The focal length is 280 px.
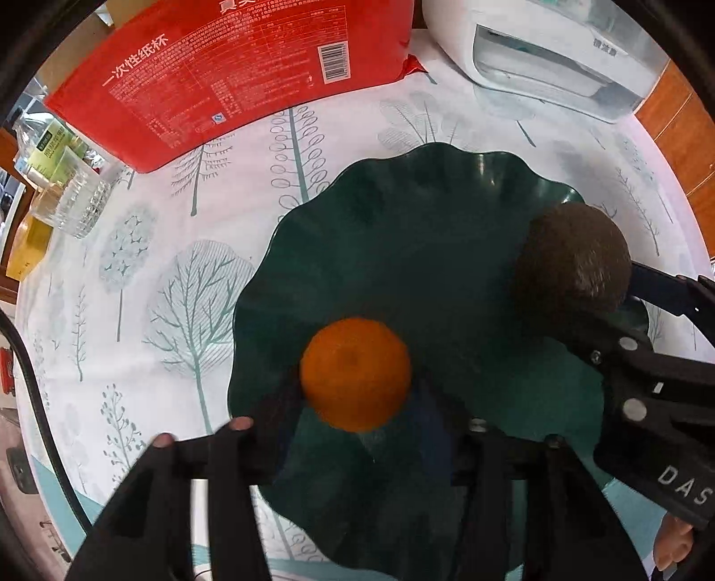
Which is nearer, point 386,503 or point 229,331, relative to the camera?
point 386,503

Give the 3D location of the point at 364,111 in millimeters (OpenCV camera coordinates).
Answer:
(7, -148, 176)

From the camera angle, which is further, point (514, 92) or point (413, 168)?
point (514, 92)

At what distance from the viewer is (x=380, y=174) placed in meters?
0.132

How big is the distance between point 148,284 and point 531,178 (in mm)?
265

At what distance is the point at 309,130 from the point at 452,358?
18.4 cm

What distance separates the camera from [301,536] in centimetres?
11.6

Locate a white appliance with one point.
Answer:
(545, 54)

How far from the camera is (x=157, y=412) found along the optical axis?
0.139 metres

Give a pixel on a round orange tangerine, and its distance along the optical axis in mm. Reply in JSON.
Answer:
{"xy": [355, 374], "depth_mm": 95}

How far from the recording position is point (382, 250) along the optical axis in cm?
13.7

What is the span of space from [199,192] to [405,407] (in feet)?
0.662

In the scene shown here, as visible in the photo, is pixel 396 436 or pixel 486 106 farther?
pixel 486 106

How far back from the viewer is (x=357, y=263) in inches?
5.34

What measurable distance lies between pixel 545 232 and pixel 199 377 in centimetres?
19.7

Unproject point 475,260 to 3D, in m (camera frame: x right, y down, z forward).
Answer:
(0.063, -0.022, 0.134)

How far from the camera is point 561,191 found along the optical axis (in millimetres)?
121

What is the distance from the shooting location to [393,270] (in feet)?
0.447

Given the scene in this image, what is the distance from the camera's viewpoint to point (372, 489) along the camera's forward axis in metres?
0.113

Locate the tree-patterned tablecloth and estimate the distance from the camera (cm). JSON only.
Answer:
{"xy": [148, 277], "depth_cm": 16.1}
